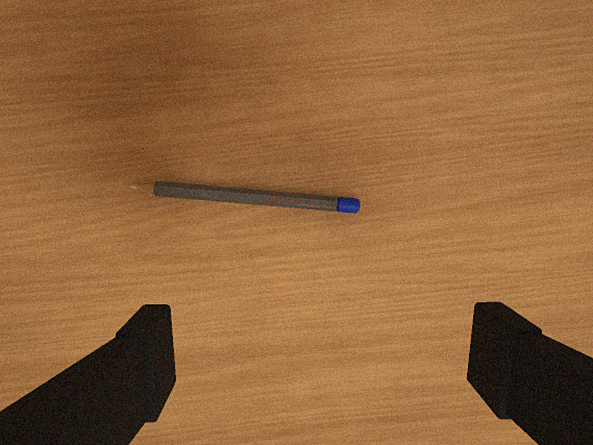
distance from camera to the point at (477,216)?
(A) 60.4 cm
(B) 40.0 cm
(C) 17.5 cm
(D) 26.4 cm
C
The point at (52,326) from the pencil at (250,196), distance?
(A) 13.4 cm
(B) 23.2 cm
A
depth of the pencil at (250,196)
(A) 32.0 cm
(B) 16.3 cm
B
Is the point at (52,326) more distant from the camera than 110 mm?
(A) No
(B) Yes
B
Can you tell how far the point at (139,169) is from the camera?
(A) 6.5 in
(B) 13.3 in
A
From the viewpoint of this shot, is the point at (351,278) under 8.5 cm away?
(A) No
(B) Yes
A
